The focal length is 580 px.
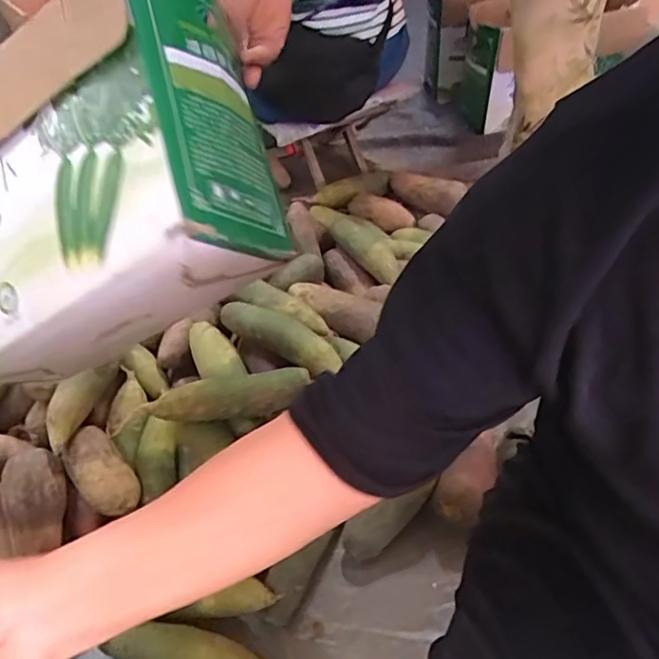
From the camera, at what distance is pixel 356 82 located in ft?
3.664

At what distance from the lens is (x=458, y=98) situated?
59.63 inches

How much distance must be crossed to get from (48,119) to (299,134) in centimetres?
70.6

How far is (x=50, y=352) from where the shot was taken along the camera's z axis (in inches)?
22.08

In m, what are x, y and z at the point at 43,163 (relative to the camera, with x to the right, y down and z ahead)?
(-0.240, -0.139, 0.489)

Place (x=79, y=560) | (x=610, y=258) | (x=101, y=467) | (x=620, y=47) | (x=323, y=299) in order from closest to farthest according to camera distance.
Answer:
(x=610, y=258), (x=79, y=560), (x=101, y=467), (x=323, y=299), (x=620, y=47)

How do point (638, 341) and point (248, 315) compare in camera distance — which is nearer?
point (638, 341)

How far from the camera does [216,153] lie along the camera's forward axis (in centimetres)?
46.3

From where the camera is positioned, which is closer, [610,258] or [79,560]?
[610,258]

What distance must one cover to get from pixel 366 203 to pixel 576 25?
48.1 centimetres

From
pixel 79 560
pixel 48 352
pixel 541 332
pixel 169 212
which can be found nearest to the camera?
pixel 541 332

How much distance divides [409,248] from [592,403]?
2.621 feet

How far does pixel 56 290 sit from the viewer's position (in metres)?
0.484

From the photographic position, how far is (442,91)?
1.555 m

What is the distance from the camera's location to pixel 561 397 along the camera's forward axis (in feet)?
0.858

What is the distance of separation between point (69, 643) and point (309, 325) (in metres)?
0.571

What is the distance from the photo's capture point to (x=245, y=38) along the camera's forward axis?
1.913ft

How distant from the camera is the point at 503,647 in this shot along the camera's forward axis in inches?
13.63

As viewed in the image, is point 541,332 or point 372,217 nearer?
point 541,332

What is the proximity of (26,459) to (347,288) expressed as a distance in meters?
0.567

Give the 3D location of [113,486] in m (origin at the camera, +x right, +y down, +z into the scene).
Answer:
(-0.277, 0.201, 0.749)

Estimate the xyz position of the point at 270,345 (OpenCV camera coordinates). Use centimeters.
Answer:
(-8.1, 2.2, 80.3)

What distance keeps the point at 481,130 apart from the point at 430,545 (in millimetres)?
1053
